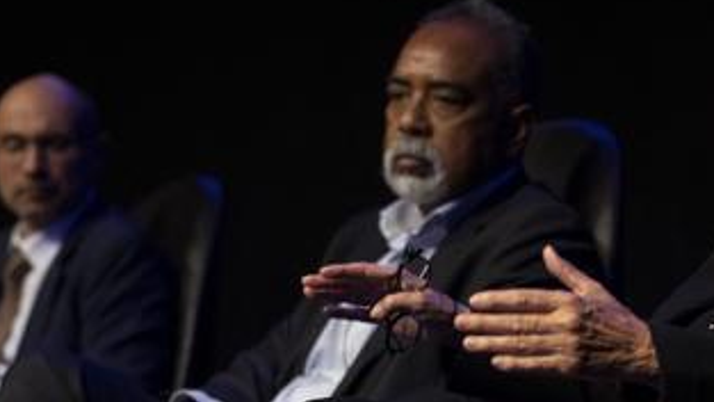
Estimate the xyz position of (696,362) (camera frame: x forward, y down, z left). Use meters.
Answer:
(4.70, 0.16, -0.34)

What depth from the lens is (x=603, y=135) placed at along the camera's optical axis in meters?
7.57

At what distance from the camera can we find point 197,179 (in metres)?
8.97

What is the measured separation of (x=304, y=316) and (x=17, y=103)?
1878 mm

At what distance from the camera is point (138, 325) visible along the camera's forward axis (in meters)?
8.65

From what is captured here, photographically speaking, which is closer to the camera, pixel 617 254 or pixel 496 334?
pixel 496 334

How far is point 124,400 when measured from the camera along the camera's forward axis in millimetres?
6988

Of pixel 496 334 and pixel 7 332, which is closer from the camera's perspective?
pixel 496 334

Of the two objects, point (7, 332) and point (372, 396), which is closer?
point (372, 396)

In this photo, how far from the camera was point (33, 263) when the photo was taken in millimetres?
9420

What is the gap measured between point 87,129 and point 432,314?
4.05 meters

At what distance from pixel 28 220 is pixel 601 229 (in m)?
2.34

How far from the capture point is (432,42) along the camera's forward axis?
7641 millimetres

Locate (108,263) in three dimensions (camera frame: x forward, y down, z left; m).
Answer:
(8.84, 0.12, 0.47)

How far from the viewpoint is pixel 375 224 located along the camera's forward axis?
7.92 metres

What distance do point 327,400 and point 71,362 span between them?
121 centimetres

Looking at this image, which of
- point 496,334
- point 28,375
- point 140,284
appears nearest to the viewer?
point 496,334

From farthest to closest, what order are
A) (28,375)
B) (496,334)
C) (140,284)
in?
(140,284)
(28,375)
(496,334)

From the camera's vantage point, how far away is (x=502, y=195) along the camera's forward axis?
7408 millimetres

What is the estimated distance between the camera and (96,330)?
8.78 m

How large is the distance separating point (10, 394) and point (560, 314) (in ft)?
7.37

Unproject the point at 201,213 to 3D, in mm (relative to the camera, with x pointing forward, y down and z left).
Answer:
(8857, 23, 291)

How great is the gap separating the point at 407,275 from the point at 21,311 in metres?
3.63
